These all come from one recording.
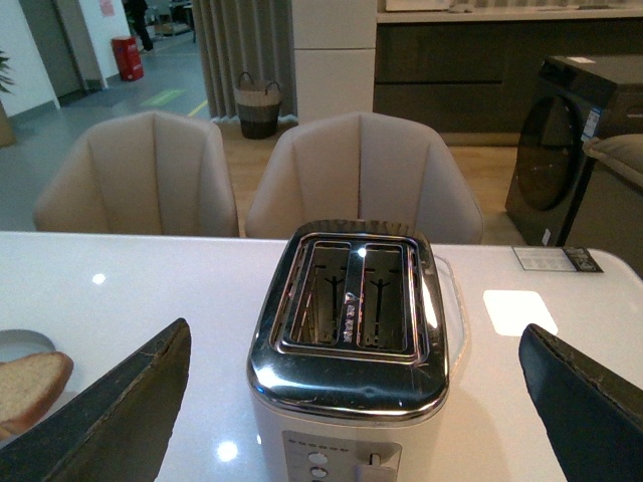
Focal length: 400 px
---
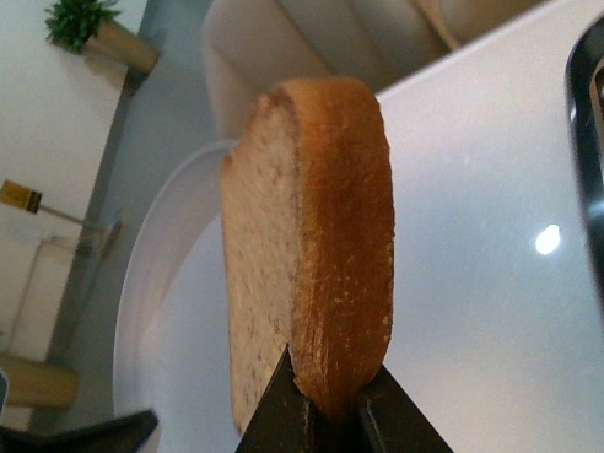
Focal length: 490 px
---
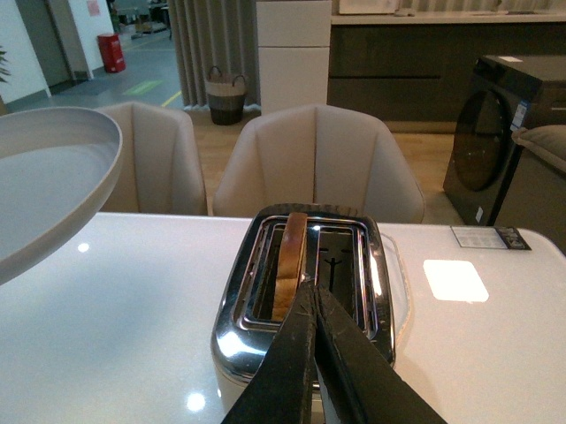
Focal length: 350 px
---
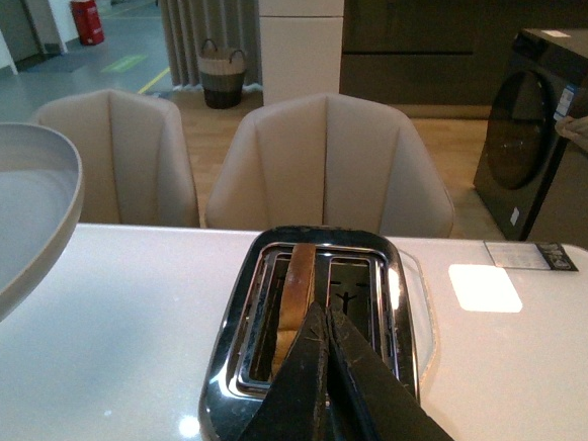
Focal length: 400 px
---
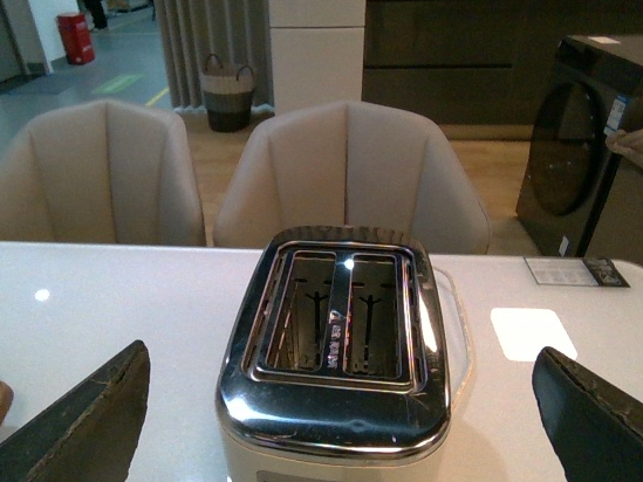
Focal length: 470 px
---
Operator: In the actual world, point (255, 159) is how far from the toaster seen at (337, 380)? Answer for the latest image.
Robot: 62.7 cm
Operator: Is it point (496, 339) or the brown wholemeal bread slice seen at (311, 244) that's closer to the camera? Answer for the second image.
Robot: the brown wholemeal bread slice seen at (311, 244)
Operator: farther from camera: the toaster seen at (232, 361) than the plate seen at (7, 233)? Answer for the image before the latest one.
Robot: yes
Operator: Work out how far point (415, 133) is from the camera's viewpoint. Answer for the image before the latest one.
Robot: 84.5 cm
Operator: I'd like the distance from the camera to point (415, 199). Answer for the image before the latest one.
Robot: 82.0 cm
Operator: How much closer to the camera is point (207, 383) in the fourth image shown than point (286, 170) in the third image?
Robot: 61.2 cm
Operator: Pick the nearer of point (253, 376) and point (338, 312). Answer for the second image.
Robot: point (338, 312)
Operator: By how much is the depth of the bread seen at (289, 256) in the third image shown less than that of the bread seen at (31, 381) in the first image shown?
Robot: 7.4 cm
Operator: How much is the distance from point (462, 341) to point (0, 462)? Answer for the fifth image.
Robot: 59.1 cm
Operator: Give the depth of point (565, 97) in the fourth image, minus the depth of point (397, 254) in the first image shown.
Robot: 114.2 cm
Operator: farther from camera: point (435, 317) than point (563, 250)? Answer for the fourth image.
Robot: no
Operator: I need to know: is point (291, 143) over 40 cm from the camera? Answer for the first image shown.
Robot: yes
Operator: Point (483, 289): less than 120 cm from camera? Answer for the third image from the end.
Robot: yes
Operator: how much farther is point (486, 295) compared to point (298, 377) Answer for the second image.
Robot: 38.0 cm
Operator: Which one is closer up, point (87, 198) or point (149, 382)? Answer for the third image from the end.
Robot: point (87, 198)
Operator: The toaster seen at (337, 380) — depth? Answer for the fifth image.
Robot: 29.9 cm
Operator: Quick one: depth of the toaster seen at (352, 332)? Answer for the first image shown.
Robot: 31.8 cm
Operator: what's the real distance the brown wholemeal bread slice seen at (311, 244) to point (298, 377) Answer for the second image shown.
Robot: 2.2 cm
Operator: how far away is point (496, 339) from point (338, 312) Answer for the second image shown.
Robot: 40.8 cm
